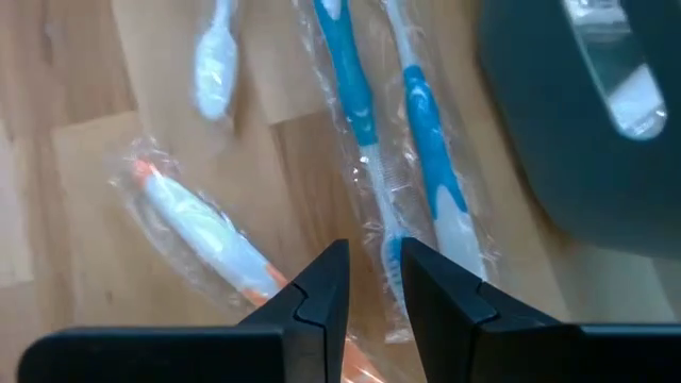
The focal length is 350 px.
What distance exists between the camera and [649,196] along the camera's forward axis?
8.6 cm

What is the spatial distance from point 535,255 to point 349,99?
95 millimetres

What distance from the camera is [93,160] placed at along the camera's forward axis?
12.0 cm

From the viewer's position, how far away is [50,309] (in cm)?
11.1

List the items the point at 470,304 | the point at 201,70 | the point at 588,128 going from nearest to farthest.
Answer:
the point at 470,304 → the point at 588,128 → the point at 201,70

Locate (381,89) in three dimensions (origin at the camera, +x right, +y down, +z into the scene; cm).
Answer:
(1.4, -4.1, 13.9)

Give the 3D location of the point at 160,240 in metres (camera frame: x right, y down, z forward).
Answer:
(-0.065, 0.017, 0.119)

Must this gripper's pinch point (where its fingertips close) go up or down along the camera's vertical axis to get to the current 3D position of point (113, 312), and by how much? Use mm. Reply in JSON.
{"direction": "down", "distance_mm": 21}

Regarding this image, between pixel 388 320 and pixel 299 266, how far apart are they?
0.123 ft

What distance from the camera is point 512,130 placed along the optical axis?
5.25 inches

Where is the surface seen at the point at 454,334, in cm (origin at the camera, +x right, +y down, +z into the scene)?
(2.1, 2.8, 6.7)

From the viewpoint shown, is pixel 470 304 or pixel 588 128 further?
pixel 588 128

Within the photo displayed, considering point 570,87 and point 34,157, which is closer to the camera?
point 570,87

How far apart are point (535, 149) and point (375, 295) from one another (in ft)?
0.255

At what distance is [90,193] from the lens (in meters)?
0.118

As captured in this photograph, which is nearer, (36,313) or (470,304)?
(470,304)

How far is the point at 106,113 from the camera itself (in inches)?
4.87

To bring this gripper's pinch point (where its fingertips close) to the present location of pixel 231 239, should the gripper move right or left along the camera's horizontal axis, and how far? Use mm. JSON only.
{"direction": "left", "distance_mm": 50}

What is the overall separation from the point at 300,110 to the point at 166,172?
54 millimetres

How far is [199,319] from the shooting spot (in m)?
0.116

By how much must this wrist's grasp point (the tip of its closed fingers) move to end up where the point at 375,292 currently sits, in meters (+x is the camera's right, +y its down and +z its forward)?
(-0.001, 0.017, 0.016)

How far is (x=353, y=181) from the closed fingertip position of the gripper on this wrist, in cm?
3.2

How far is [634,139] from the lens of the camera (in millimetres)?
84

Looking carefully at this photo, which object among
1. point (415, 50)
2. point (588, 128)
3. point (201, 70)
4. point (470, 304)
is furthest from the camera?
point (415, 50)

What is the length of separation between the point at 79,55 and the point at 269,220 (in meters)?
0.093

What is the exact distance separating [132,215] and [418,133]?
107 mm

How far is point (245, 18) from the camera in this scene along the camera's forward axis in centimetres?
13.6
